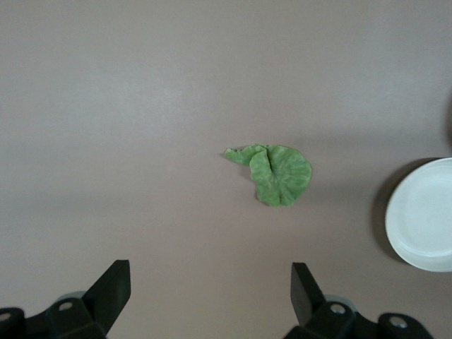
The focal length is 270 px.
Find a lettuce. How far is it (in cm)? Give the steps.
Pixel: (273, 171)
Edge pixels: (255, 144), (297, 198)
Apparent span = sqrt((297 - 255)**2 + (198 - 144)**2) = 68 px
Real span ~ 11.9 cm
Depth = focal length * real span / apparent span = 270 * 11.9 / 68 = 47.2 cm
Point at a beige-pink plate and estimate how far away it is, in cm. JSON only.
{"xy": [424, 215], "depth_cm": 46.3}
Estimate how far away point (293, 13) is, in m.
0.422
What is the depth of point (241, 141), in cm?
46.4
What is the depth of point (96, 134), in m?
0.468
